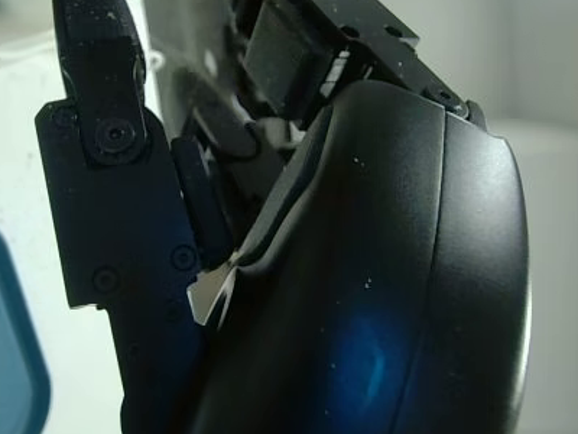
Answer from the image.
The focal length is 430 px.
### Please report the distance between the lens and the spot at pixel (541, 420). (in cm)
326.2 cm

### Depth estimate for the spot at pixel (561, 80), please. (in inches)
126.6 in

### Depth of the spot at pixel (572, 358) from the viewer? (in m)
3.157 m

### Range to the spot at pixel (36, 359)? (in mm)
277 mm

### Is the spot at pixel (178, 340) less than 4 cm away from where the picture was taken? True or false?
false

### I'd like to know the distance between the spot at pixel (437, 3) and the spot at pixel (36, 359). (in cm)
366.8 cm

